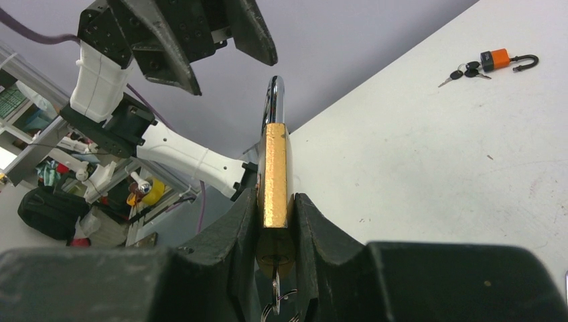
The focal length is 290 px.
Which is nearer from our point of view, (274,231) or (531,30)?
(274,231)

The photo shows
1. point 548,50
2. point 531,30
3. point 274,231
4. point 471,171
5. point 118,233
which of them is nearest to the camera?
point 274,231

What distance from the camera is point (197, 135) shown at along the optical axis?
0.82m

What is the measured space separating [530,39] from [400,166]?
370 millimetres

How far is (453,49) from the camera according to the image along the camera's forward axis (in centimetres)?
67.7

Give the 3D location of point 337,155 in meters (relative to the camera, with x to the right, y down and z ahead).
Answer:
(0.129, -0.012, 0.680)

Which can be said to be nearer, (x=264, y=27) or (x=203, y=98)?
(x=264, y=27)

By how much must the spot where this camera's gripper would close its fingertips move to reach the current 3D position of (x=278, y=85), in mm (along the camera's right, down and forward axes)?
(1, -60, 15)

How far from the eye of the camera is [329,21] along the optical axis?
2.348ft

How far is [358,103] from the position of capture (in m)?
0.75

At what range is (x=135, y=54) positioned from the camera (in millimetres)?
211

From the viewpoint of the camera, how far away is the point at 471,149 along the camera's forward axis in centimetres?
50.8

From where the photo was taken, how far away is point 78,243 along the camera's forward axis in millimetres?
2319

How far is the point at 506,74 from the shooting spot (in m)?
0.56

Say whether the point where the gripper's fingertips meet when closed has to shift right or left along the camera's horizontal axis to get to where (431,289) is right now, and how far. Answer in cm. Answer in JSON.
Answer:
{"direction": "right", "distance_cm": 1.9}

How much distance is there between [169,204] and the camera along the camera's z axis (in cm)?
94.3

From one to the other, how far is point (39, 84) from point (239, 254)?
2.479 ft

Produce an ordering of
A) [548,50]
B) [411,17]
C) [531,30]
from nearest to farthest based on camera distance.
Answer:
1. [548,50]
2. [531,30]
3. [411,17]

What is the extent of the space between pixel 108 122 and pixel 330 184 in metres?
0.45

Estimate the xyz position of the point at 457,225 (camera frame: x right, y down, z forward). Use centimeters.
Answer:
(27.1, 10.0, 44.5)

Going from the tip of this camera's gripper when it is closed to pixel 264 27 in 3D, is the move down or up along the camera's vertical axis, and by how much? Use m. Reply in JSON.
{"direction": "up", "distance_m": 0.101}

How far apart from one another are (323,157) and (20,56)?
2.233ft

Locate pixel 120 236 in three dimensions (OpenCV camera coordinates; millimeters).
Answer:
(-1365, 642, 2446)

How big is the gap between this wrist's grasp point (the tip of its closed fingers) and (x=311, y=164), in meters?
0.56

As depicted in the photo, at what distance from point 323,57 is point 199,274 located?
788mm

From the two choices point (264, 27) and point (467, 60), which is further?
point (467, 60)

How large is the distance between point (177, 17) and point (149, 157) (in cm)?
37.9
